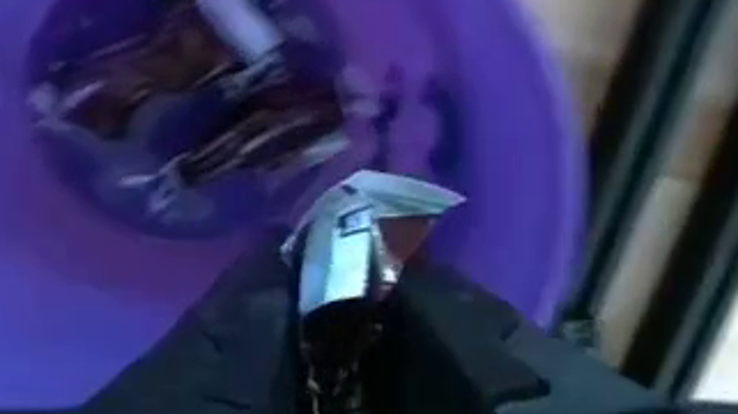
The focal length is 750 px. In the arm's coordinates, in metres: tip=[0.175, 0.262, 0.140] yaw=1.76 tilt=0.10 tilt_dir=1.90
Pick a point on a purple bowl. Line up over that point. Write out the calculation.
Purple bowl: at (203, 127)
Spot straight below the gripper: (260, 52)
Error right in the picture ≈ -0.017 m
Error up in the picture ≈ -0.023 m
Picture right, in the arm's axes = (cos(yaw), sin(yaw)) = (cos(1.76), sin(1.76)) = (-0.188, 0.982)
Picture up, in the arm's axes = (-sin(yaw), cos(yaw)) = (-0.982, -0.188)
Move = error right · picture right + error up · picture up = -0.017 · (-0.188, 0.982) + (-0.023) · (-0.982, -0.188) = (0.026, -0.012) m
Target = tip + move = (0.175, 0.262) + (0.026, -0.012) = (0.201, 0.250) m
Distance to move = √(0.026² + (-0.012)²) = 0.029 m
Lined up already (within 0.02 m)? 0.029 ≥ 0.02, so no
